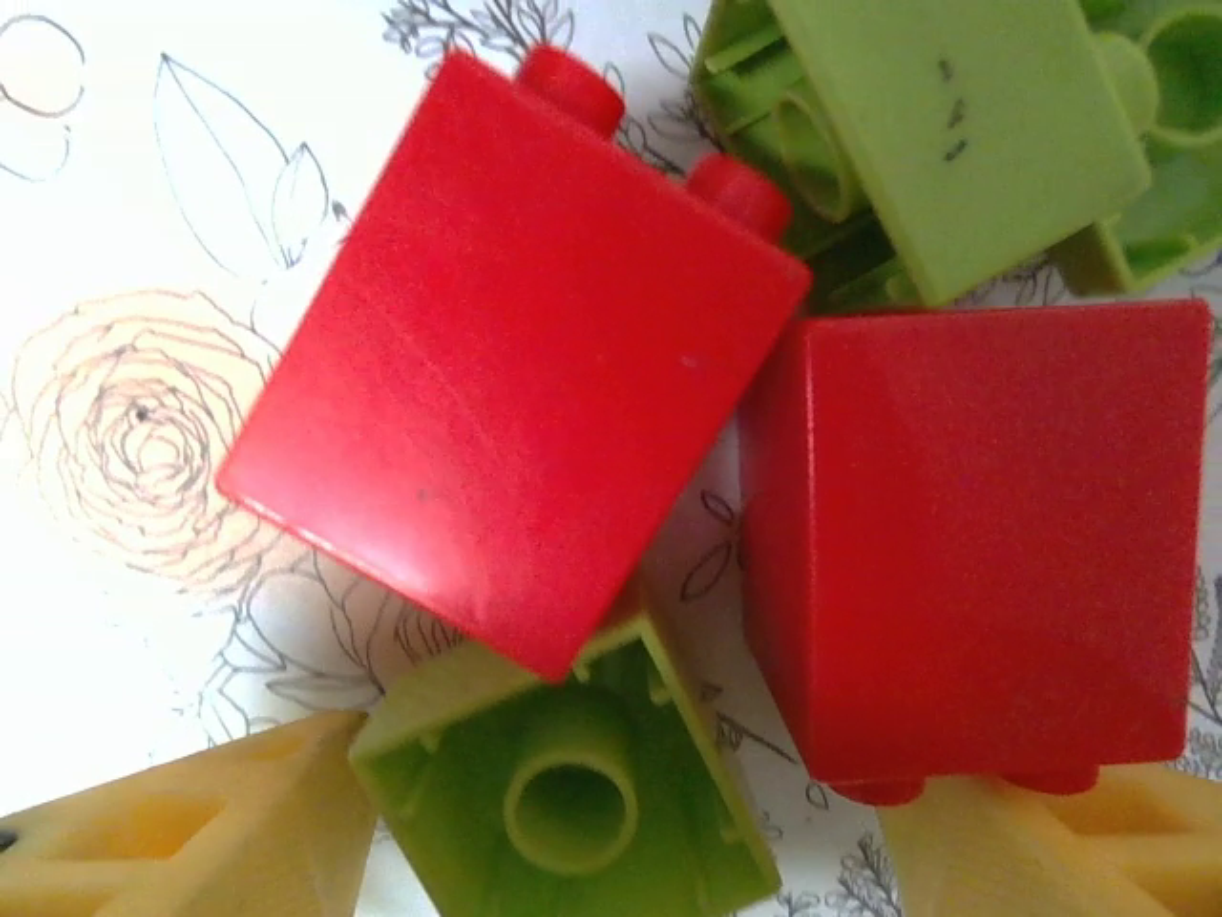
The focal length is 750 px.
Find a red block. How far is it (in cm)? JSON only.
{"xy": [531, 339], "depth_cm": 5.6}
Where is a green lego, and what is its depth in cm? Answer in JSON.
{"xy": [579, 797], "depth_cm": 7.9}
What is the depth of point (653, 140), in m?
0.08
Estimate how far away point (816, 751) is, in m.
0.06
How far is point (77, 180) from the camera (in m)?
0.08
